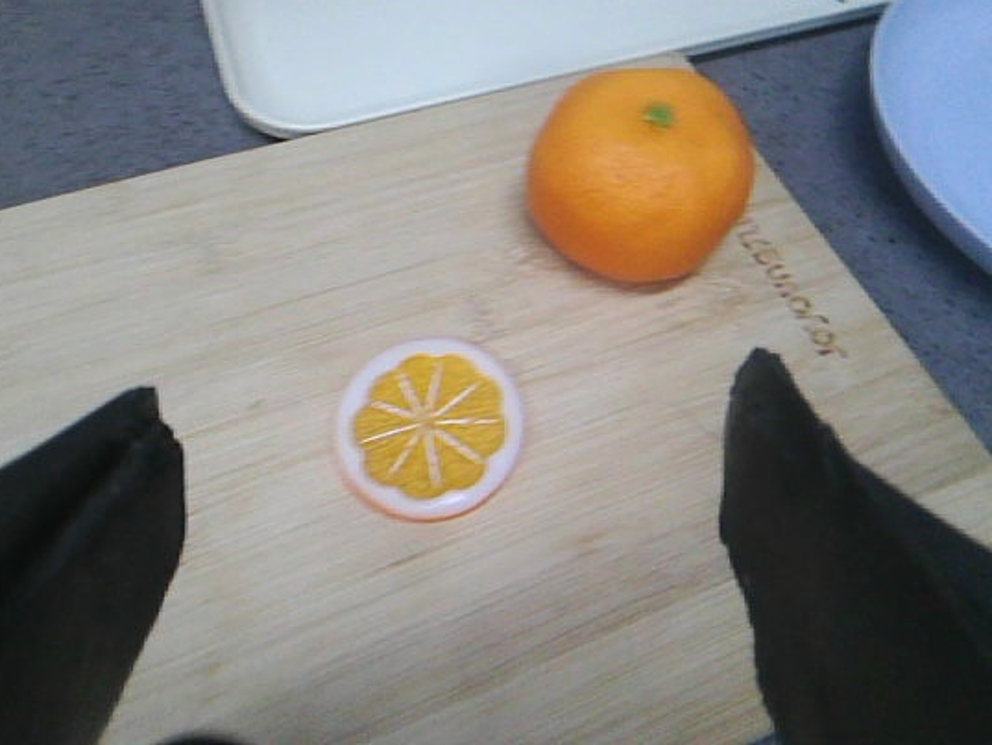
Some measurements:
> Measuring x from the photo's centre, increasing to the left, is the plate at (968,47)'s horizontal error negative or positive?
negative
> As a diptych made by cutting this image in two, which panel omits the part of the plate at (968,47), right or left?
left
